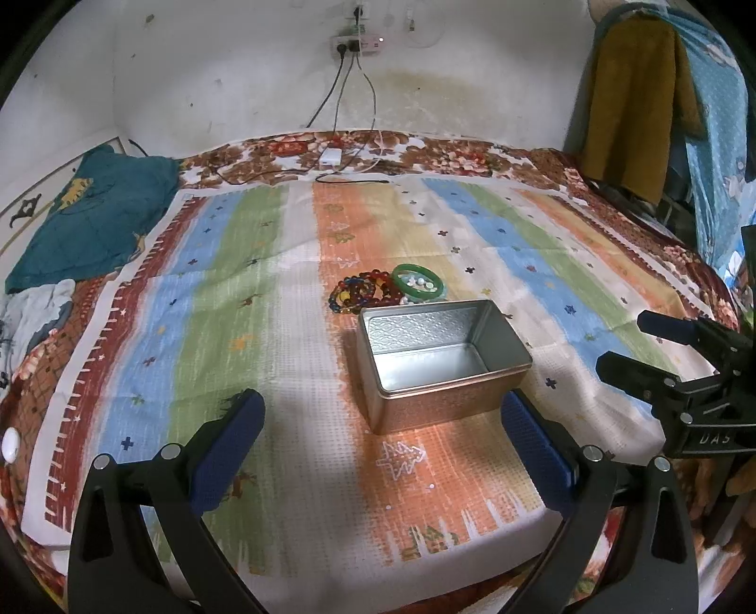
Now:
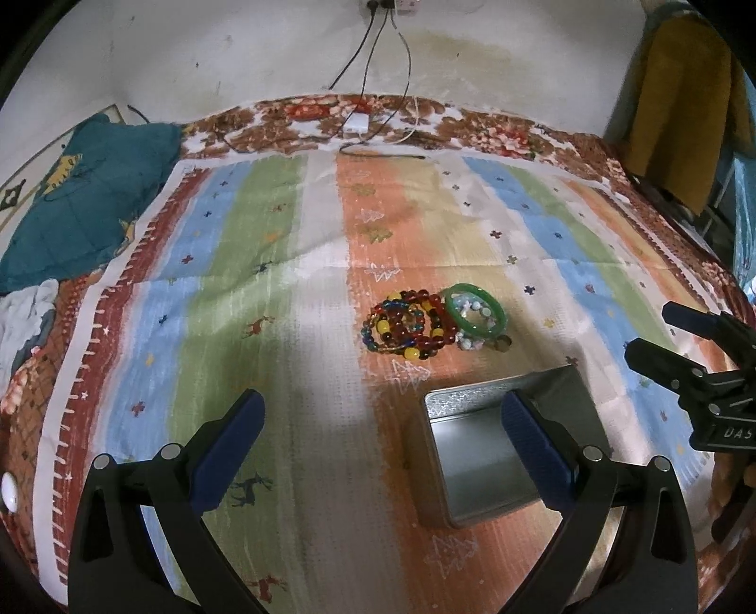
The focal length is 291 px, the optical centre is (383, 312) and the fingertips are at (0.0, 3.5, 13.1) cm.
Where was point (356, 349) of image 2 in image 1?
[323, 311]
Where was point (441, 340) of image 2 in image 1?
[388, 300]
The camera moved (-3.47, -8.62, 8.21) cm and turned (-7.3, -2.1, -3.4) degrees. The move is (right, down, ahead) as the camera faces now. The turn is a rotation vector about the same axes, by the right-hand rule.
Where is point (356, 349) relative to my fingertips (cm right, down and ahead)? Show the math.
Same point in image 1: (323, 311)
Lens distortion: small
Corrected for the turn = (323, 311) rotated by (7.3, 2.1, 3.4) degrees = (335, 271)
Parallax in y = 271 - 349 = -78 px
Pixels from centre = 271 - 312 = -41 px
Depth = (focal length * move down - pixels from centre * move ahead) / parallax = (291 * (-8.62) - (-41) * 8.21) / (-78) = (-2508.42 - (-336.61)) / (-78) = -2171.81 / (-78) = 27.8 cm
Right of the camera = (x - centre x) * depth / focal length = (356 - 383) * 27.8 / 291 = -2.6 cm
Down from the camera = (y - centre y) * depth / focal length = (349 - 312) * 27.8 / 291 = 3.5 cm
From the fingertips = (right, down, depth) - fingertips = (-2.6, 3.5, 27.8) - (0.0, 3.5, 13.1) = (-2.6, 0.0, 14.7) cm
Between the fingers? no
